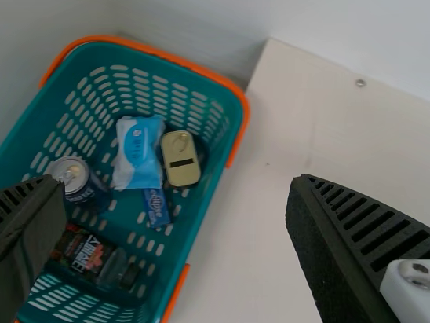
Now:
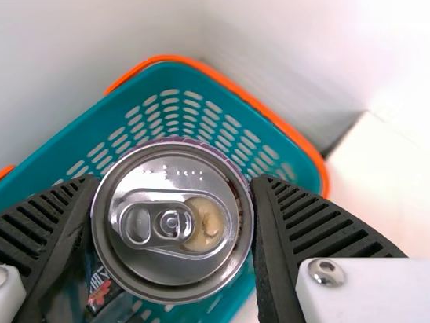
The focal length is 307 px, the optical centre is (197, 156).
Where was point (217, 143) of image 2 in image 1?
[155, 104]
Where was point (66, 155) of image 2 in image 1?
[24, 151]
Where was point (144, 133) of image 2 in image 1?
[88, 114]
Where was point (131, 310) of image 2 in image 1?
[127, 262]
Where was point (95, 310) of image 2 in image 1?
[96, 272]
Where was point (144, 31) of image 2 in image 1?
[55, 21]
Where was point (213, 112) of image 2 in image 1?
[142, 77]
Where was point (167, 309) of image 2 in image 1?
[158, 254]
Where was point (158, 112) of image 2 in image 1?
[94, 92]
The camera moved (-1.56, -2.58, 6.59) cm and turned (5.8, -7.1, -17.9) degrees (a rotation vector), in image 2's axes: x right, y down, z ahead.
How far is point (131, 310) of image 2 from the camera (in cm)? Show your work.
In image 1: (127, 262)
Lens distortion: small
Without the rotation = (127, 262) rotated by (-5.8, 7.1, 17.9) degrees = (130, 273)
Disparity in y = 273 - 310 = -37 px
Pixels from centre = 273 - 156 = 117 px
Depth = (focal length * move down - pixels from centre * move ahead) / disparity = (307 * (-2.58) - 117 * 6.59) / (-37) = (-792.06 - 771.03) / (-37) = -1563.09 / (-37) = 42.2 cm
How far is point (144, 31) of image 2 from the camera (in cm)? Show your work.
In image 1: (55, 21)
Lens distortion: small
Without the rotation = (55, 21) rotated by (-5.8, 7.1, 17.9) degrees = (142, 33)
Disparity in x = 142 - 144 = -2 px, too small to triangulate
Depth ~ 48.1 cm
